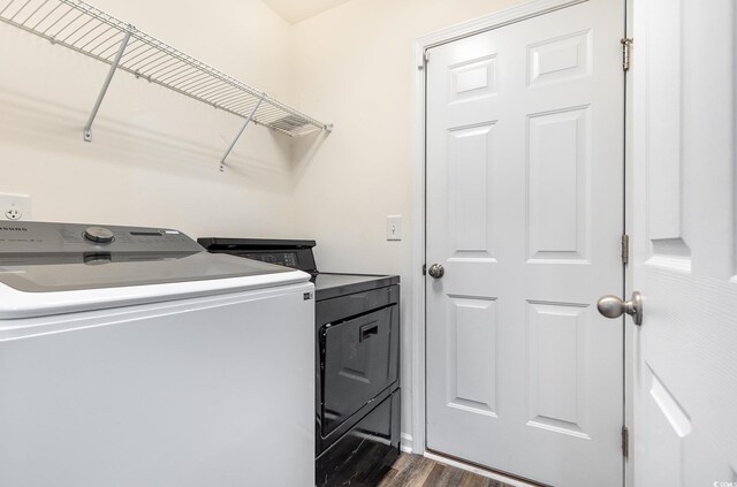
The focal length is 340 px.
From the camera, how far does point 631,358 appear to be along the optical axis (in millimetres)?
1337

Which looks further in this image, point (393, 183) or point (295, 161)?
point (295, 161)

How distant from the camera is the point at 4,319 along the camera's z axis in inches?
18.9

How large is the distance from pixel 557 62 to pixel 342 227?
51.3 inches

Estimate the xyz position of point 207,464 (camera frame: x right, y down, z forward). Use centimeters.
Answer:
(-33, 46, 71)

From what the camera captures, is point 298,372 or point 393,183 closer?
point 298,372

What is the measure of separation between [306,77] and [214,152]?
824 millimetres

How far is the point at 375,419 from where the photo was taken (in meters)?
1.57

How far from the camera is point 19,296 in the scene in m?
0.53

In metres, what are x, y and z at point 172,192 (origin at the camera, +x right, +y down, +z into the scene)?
(-0.88, -0.23, 1.55)

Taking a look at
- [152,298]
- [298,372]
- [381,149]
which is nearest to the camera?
[152,298]

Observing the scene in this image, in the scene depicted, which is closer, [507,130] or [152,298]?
[152,298]

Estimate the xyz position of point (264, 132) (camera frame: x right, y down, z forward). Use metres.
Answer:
(-0.61, -0.65, 2.02)

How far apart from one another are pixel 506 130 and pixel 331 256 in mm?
1144

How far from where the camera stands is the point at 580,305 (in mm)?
1444

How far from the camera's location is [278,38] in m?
2.14

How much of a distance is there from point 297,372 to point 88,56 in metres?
1.38

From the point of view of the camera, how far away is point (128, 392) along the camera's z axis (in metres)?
0.59

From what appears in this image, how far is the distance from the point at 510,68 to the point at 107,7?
1664 mm

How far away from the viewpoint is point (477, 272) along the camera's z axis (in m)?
1.66

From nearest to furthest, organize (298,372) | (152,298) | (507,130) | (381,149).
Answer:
(152,298)
(298,372)
(507,130)
(381,149)

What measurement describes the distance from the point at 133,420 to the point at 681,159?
3.17 feet

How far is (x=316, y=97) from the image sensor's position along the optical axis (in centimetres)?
213
